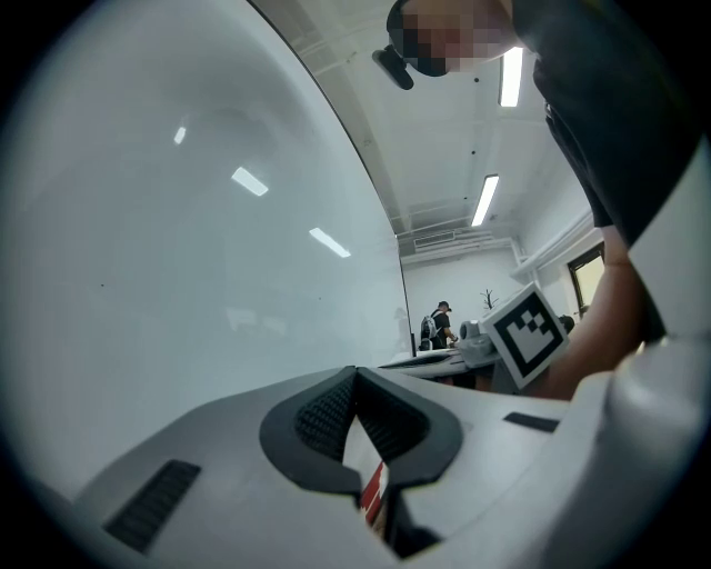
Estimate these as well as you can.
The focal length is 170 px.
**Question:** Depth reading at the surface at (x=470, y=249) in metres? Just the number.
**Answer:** 3.31

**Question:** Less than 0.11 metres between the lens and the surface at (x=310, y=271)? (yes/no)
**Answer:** No.

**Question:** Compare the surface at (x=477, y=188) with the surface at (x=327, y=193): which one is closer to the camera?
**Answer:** surface at (x=327, y=193)

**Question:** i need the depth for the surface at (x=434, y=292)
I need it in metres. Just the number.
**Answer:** 3.66

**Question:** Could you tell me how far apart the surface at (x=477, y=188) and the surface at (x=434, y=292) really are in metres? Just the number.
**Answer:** 2.35

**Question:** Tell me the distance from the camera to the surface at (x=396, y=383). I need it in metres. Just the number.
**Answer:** 0.08

